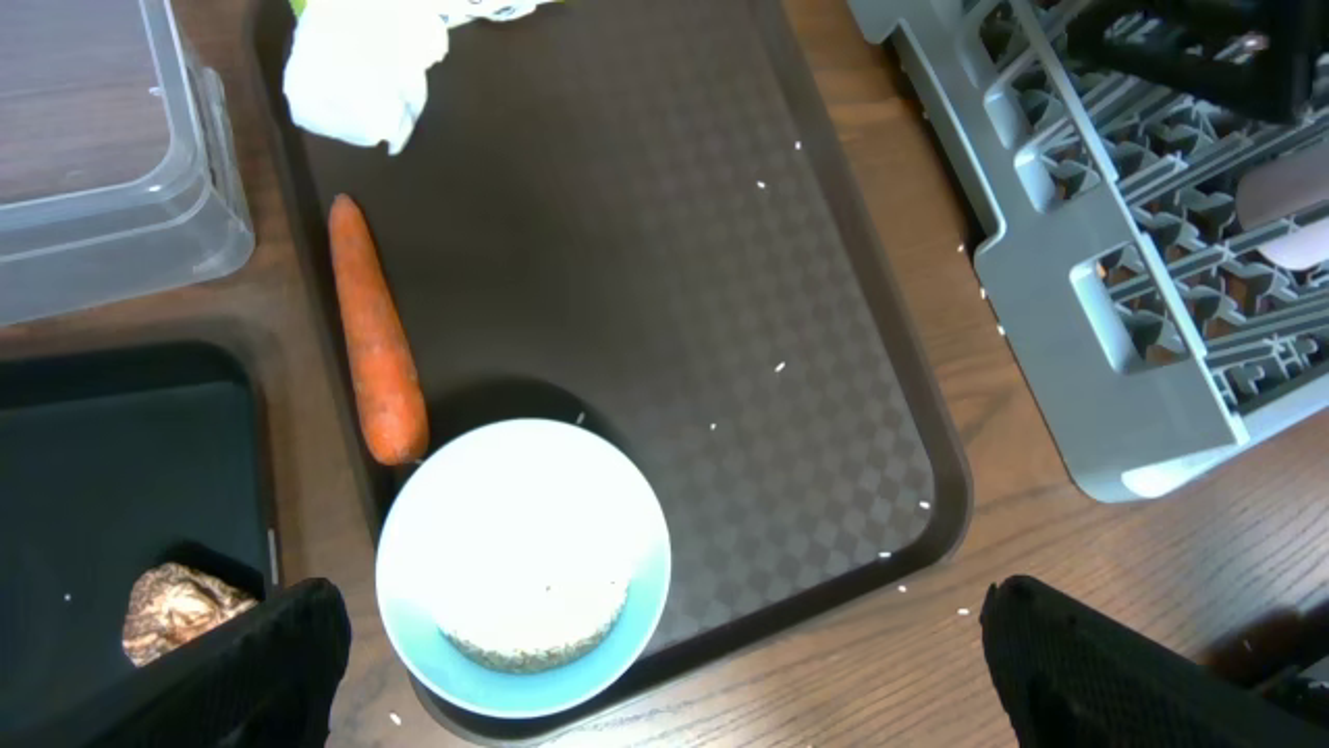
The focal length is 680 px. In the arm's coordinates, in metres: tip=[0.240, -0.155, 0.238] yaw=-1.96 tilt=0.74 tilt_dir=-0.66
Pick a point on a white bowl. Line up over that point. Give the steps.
White bowl: at (526, 566)
Where the gripper would land: (548, 567)
Error right in the image ~ -0.010 m
Error up in the image ~ 0.000 m
Image right, in the arm's axes = (cos(yaw), sin(yaw)) = (cos(-1.96), sin(-1.96)) = (-0.379, -0.925)
Image up, in the arm's axes = (-sin(yaw), cos(yaw)) = (0.925, -0.379)
Move = error right * image right + error up * image up = -0.010 * (-0.379, -0.925) + 0.000 * (0.925, -0.379) = (0.004, 0.009) m
New position = tip + move = (0.240, -0.155) + (0.004, 0.009) = (0.244, -0.146) m
Distance to move = sqrt(0.004**2 + 0.009**2) = 0.010 m
Already lined up (within 0.02 m)? 0.010 < 0.02, so yes
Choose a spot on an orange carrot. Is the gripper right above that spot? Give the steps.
Orange carrot: at (378, 358)
Where the gripper would land: (548, 567)
Error right in the image ~ -0.082 m
Error up in the image ~ 0.091 m
Image right, in the arm's axes = (cos(yaw), sin(yaw)) = (cos(-1.96), sin(-1.96)) = (-0.379, -0.925)
Image up, in the arm's axes = (-sin(yaw), cos(yaw)) = (0.925, -0.379)
Move = error right * image right + error up * image up = -0.082 * (-0.379, -0.925) + 0.091 * (0.925, -0.379) = (0.115, 0.041) m
New position = tip + move = (0.240, -0.155) + (0.115, 0.041) = (0.355, -0.114) m
Distance to move = sqrt(0.115**2 + 0.041**2) = 0.122 m
Lined up (within 0.02 m)? 0.122 >= 0.02, so no
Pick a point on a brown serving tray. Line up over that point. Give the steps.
Brown serving tray: at (707, 271)
Where the gripper would land: (548, 567)
Error right in the image ~ 0.079 m
Error up in the image ~ 0.160 m
Image right, in the arm's axes = (cos(yaw), sin(yaw)) = (cos(-1.96), sin(-1.96)) = (-0.379, -0.925)
Image up, in the arm's axes = (-sin(yaw), cos(yaw)) = (0.925, -0.379)
Move = error right * image right + error up * image up = 0.079 * (-0.379, -0.925) + 0.160 * (0.925, -0.379) = (0.118, -0.134) m
New position = tip + move = (0.240, -0.155) + (0.118, -0.134) = (0.358, -0.289) m
Distance to move = sqrt(0.118**2 + (-0.134)**2) = 0.179 m
Already lined up (within 0.02 m)? 0.179 >= 0.02, so no
